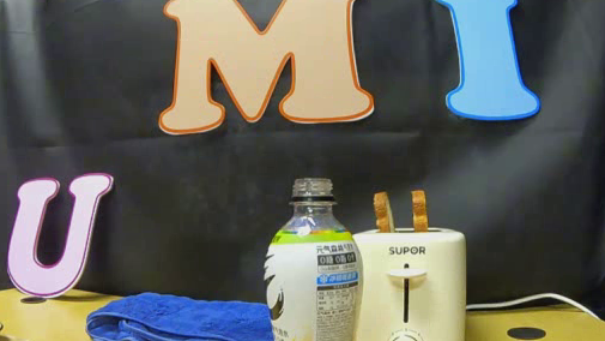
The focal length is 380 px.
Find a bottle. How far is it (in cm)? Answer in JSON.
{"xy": [314, 256], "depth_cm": 22.8}
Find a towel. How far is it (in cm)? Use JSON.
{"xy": [170, 325], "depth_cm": 48.3}
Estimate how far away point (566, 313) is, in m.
0.569
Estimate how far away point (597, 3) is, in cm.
54.9
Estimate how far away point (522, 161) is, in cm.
60.9
